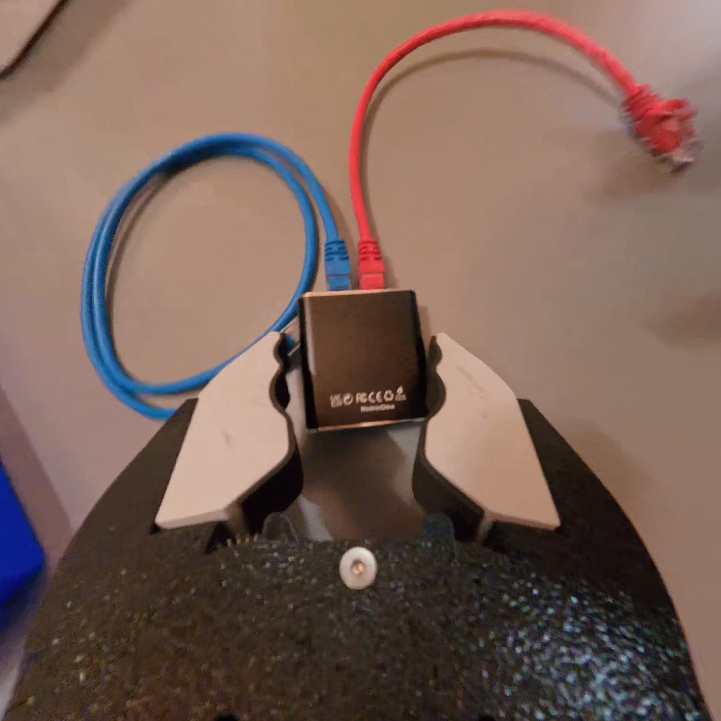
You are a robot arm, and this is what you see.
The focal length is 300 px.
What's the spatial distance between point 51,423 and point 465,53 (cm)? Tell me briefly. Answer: Point 51,423 and point 465,53 are 32.1 centimetres apart.
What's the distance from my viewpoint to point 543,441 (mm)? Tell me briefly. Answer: Relative to the camera, point 543,441 sits at a depth of 76 millimetres.
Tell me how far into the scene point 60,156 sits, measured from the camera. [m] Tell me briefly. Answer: Looking through the camera, point 60,156 is about 0.217 metres away.
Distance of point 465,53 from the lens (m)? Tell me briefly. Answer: The camera is separated from point 465,53 by 0.172 metres.
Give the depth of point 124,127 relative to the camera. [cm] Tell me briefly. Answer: The distance between the lens and point 124,127 is 21.0 centimetres.
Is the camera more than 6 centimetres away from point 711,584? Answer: Yes
